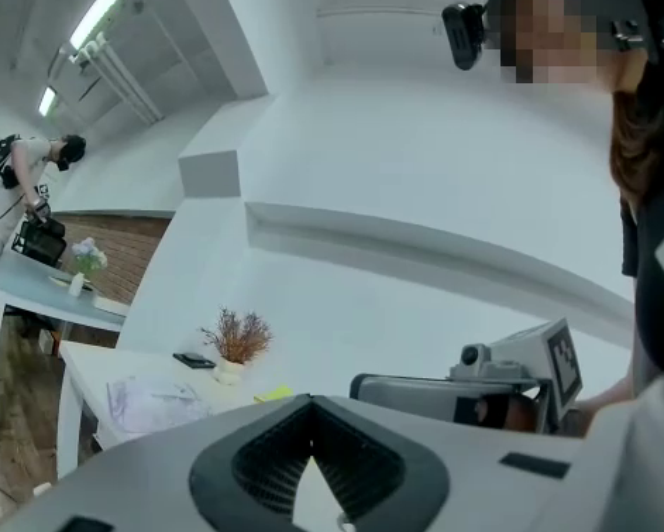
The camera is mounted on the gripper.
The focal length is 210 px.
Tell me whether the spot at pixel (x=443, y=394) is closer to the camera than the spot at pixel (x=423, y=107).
Yes.

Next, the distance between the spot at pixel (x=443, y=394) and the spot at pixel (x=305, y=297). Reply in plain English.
In the real scene, the spot at pixel (x=443, y=394) and the spot at pixel (x=305, y=297) are separated by 77.0 centimetres, point to point.

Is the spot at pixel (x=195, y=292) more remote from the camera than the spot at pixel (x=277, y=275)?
No.

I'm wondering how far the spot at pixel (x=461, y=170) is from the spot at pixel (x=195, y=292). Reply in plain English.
In the real scene, the spot at pixel (x=195, y=292) and the spot at pixel (x=461, y=170) are separated by 119.5 centimetres, point to point.

